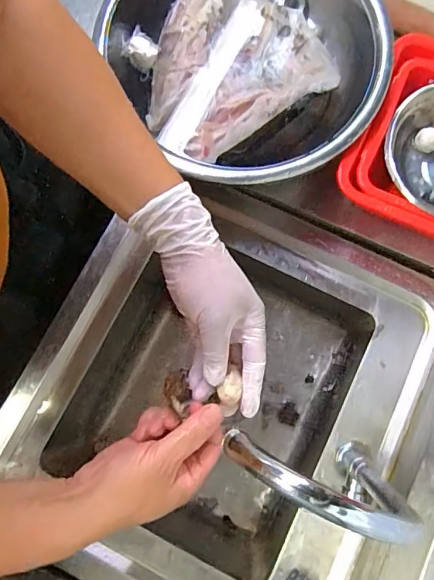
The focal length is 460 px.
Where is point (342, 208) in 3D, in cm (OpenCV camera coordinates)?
(16.3, -10.5, 57.5)

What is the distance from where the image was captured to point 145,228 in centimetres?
41.0

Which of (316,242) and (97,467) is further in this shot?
(316,242)

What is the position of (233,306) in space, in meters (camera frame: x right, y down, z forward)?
(0.016, 0.014, 0.407)

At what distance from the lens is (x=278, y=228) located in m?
0.60

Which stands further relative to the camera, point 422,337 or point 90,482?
point 422,337

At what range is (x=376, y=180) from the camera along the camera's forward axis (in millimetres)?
506

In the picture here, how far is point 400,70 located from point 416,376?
1.246 feet

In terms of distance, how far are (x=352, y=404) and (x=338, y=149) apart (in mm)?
311

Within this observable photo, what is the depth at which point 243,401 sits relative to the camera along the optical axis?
0.44 meters

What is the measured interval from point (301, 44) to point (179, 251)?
1.146 feet

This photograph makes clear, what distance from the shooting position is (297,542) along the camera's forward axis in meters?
0.53

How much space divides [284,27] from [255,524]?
2.312 ft

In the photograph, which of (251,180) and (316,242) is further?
(316,242)

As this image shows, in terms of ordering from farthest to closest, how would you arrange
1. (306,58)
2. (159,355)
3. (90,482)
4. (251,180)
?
(159,355)
(306,58)
(251,180)
(90,482)

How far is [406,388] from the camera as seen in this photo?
1.873ft

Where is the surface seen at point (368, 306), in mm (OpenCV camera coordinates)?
(199, 22, 586)

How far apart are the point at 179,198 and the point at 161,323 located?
0.38 meters

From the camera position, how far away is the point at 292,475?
29.7 cm

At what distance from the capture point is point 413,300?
1.895 feet

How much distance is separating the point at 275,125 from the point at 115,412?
19.54 inches

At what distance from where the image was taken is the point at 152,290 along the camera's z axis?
0.70 m

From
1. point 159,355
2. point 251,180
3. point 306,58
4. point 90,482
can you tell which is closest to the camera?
point 90,482
